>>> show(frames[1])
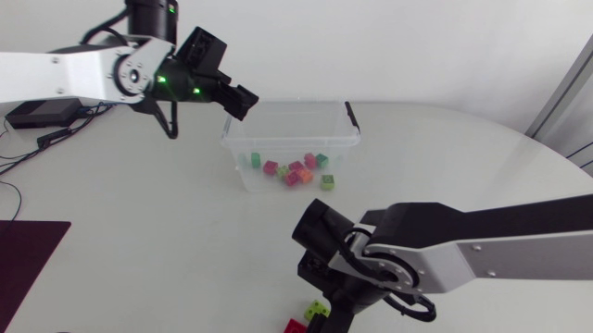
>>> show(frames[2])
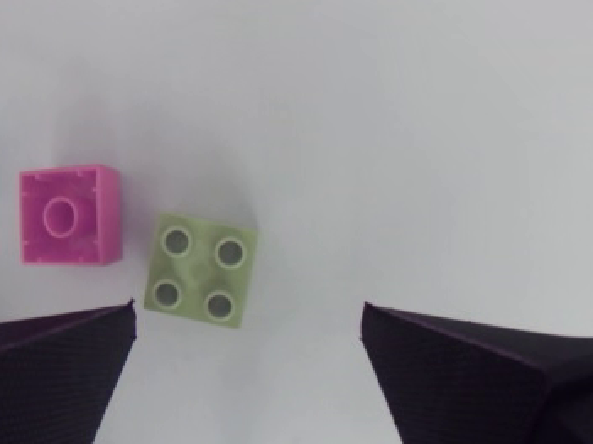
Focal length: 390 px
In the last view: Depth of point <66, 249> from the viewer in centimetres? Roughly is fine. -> 11
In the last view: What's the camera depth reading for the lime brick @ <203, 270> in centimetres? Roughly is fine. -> 11
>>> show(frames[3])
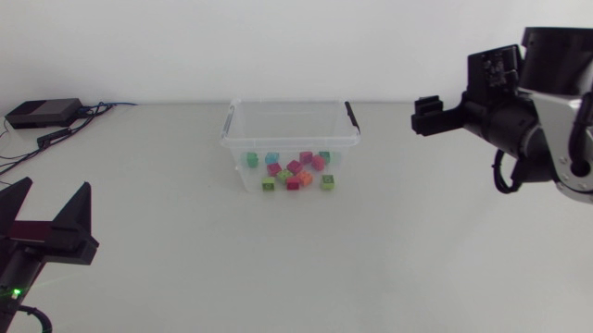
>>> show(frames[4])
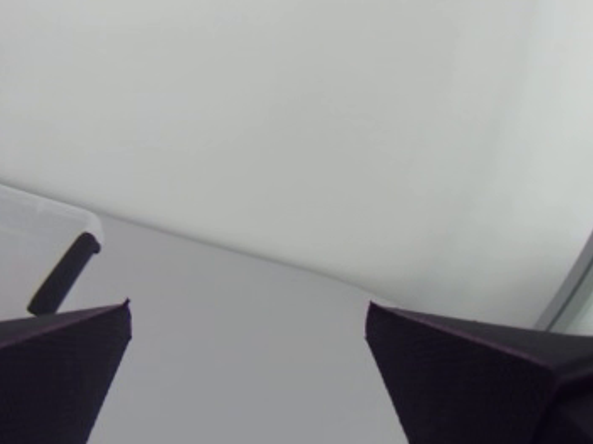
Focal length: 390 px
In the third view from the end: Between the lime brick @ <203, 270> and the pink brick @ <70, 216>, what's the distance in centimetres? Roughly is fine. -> 5
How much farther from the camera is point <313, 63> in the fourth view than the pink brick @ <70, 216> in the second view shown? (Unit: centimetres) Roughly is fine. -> 46
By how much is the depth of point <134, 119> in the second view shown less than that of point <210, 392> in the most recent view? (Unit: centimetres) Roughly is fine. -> 27
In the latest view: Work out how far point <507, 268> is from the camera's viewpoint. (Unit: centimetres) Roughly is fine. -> 79
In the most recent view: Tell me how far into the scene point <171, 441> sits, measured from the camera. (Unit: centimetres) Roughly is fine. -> 32
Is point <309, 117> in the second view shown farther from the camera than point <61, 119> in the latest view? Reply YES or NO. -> NO.
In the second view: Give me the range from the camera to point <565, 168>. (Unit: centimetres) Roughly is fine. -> 15
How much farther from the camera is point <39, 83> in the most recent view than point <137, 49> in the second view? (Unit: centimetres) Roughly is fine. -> 40
